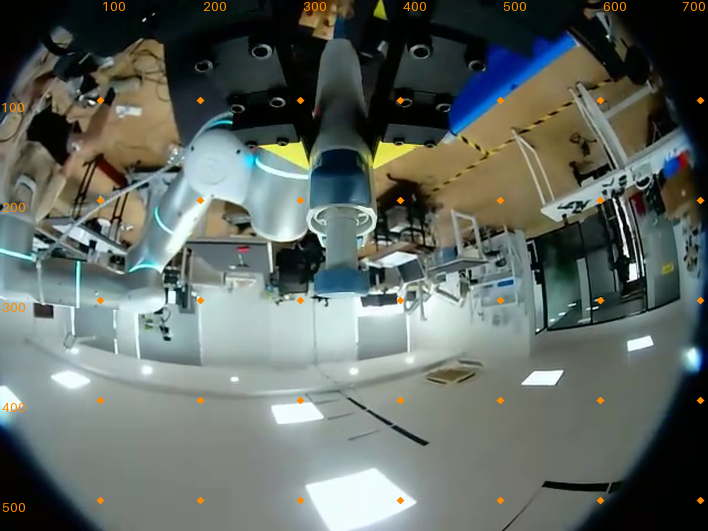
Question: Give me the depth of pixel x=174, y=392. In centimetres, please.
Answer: 246 cm.

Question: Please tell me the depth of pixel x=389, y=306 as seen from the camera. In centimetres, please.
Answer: 607 cm.

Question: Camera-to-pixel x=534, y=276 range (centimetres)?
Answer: 433 cm.

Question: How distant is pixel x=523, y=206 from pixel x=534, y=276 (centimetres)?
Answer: 278 cm.

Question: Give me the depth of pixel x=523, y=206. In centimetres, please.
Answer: 278 cm.

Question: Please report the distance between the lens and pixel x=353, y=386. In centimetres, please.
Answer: 355 cm.

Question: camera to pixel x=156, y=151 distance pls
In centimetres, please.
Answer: 139 cm.

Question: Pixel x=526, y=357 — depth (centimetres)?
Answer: 325 cm.

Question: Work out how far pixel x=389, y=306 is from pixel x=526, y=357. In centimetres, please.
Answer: 374 cm.

